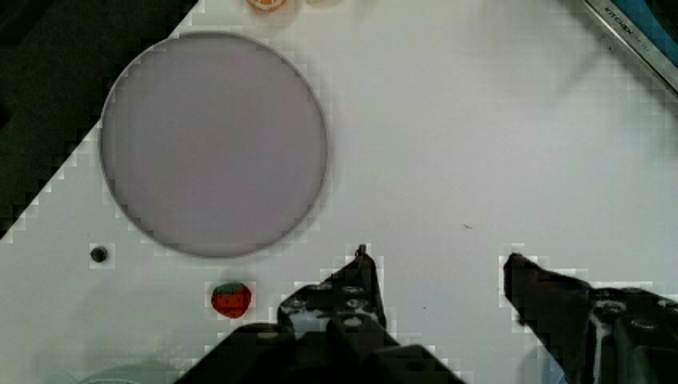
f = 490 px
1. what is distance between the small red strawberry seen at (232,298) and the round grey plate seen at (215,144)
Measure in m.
0.157
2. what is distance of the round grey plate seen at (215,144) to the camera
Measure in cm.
49.1
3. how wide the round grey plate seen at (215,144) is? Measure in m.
0.219
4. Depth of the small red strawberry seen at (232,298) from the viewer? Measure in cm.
50.3
